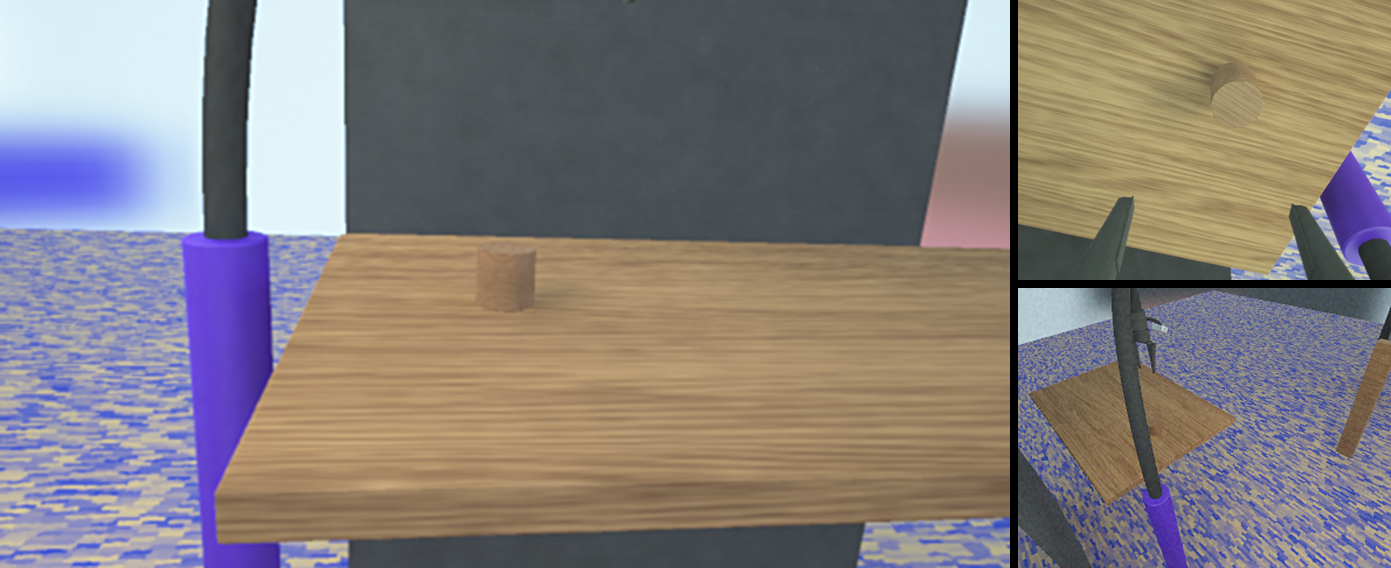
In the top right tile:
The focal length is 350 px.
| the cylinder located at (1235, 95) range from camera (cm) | 35.1 |
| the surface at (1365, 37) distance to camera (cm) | 37.3 |
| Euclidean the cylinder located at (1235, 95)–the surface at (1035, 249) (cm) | 59.4 |
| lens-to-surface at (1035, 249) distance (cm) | 71.1 |
